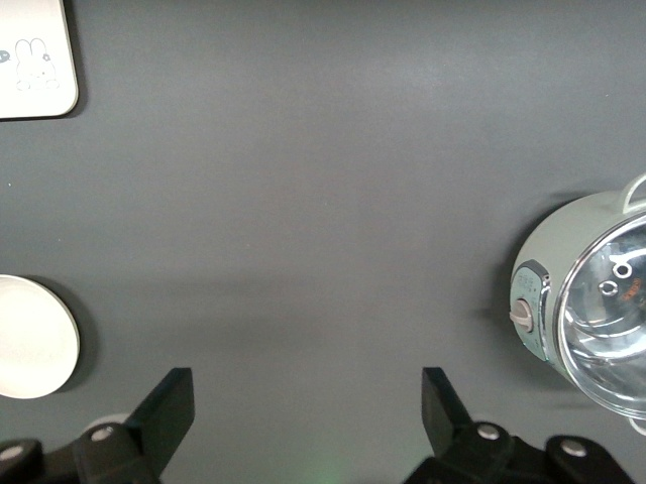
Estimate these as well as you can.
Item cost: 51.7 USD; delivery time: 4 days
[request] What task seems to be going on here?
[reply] A two-fingered gripper seems to be getting ready to handle kitchen items on a table, though it isn't clear which one.
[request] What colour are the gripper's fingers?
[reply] Black
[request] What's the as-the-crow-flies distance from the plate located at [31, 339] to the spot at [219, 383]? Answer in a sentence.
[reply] That's roughly 298mm.
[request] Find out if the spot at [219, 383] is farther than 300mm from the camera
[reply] Yes
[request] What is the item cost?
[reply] 51.7 USD
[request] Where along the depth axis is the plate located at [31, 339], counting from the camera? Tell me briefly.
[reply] 599mm, roughly.
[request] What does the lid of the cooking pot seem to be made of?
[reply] It seems to be made of clear glass.
